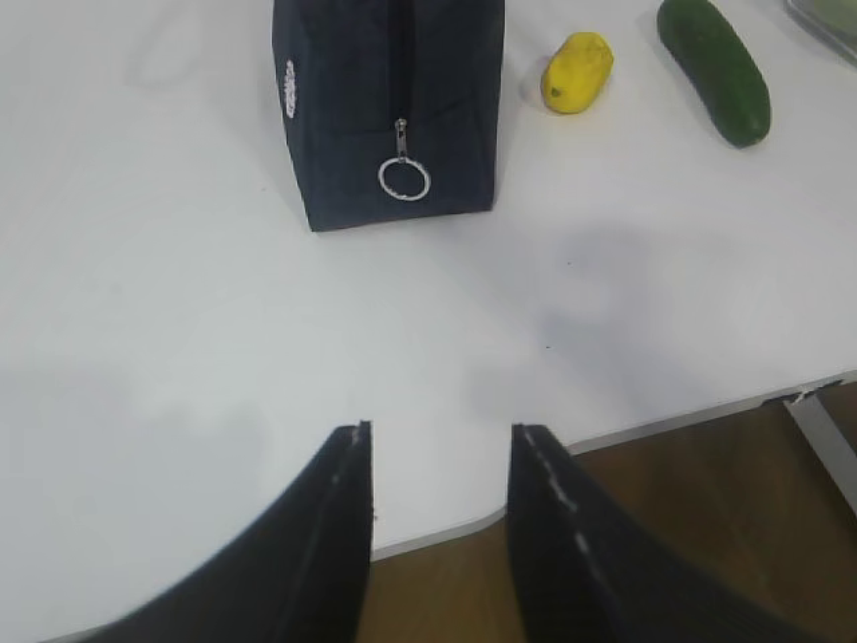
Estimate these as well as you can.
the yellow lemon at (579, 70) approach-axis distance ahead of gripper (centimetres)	39.5
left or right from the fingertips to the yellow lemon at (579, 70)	right
